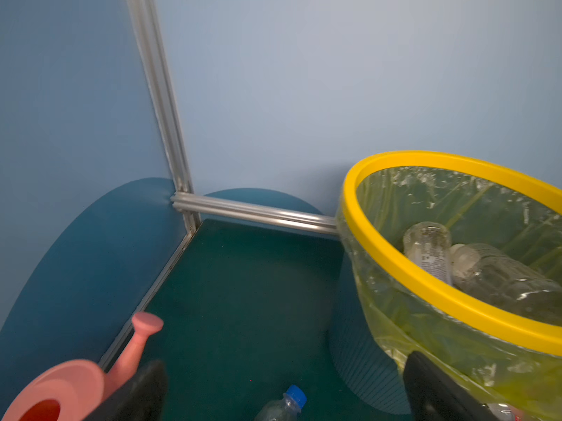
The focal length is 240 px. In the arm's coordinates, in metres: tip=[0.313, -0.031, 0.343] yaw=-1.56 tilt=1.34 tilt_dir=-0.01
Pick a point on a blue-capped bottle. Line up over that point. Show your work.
Blue-capped bottle: at (296, 399)
Going straight down, the gripper lands: below the image
Offset right in the image ≈ 0.048 m
Offset up in the image ≈ 0.079 m
Image right, in the arm's axes = (cos(yaw), sin(yaw)) = (cos(-1.56), sin(-1.56)) = (0.011, -1.000)
Image up, in the arm's axes = (-sin(yaw), cos(yaw)) = (1.000, 0.011)
Move = offset right × image right + offset up × image up = 0.048 × (0.011, -1.000) + 0.079 × (1.000, 0.011) = (0.080, -0.047) m
Goal = tip + move = (0.313, -0.031) + (0.080, -0.047) = (0.393, -0.078) m
Distance to move = √(0.080² + (-0.047)²) = 0.093 m
Lined up before moving (within 0.02 m)? 0.093 ≥ 0.02, so no
